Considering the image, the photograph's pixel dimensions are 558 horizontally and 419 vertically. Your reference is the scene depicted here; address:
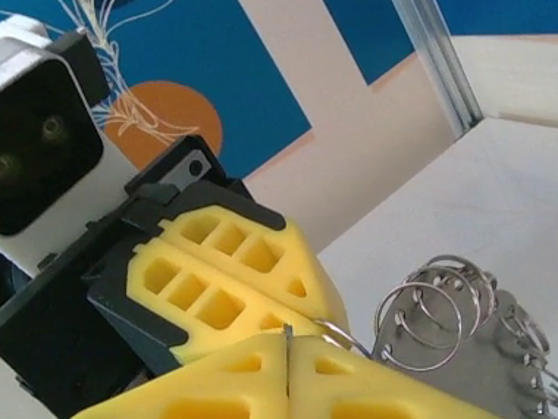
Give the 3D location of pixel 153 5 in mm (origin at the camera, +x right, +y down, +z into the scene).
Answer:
(-156, -254, 699)

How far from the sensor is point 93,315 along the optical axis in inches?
7.14

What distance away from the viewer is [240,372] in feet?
0.263

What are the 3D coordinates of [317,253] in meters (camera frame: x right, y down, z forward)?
(0.059, 0.065, 0.884)

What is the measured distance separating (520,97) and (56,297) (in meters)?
0.769

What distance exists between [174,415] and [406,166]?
86.6cm

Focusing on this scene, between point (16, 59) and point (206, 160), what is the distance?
8.3 cm

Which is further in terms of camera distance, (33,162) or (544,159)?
(544,159)

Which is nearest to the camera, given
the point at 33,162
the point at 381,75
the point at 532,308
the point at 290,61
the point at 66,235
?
the point at 33,162

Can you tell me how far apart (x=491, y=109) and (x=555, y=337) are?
45.9 cm

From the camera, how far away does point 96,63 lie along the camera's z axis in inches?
6.93

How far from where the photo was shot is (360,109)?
2.792 feet

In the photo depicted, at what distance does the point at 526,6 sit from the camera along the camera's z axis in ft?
2.227

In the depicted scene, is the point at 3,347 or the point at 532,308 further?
the point at 532,308

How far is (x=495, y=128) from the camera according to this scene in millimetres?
828

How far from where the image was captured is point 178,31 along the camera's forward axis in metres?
0.719

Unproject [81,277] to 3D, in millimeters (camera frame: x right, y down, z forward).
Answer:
(-59, 20, 175)

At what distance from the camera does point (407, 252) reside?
0.709 meters

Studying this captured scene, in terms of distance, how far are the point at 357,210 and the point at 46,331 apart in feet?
2.443

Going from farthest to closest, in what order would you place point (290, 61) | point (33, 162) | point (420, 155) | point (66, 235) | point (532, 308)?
point (420, 155) → point (290, 61) → point (532, 308) → point (66, 235) → point (33, 162)

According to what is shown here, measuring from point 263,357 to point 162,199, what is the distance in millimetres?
109

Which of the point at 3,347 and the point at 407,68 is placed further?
the point at 407,68

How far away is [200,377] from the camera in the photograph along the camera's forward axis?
7.8 centimetres
